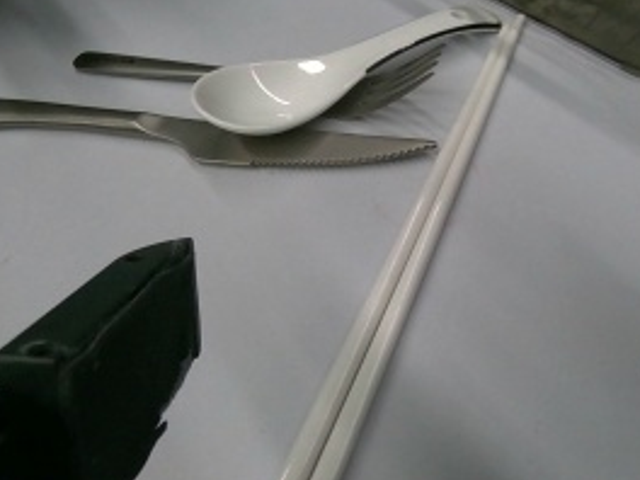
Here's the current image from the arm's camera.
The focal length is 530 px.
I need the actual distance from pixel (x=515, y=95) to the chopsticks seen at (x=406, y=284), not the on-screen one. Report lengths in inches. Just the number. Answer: 3.7
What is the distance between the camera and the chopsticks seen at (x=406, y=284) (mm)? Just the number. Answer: 168
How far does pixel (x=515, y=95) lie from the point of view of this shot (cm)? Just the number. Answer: 20.0
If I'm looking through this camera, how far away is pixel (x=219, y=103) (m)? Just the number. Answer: 0.205
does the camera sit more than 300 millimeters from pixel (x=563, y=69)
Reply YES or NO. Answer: NO
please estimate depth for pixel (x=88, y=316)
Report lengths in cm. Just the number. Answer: 6.8
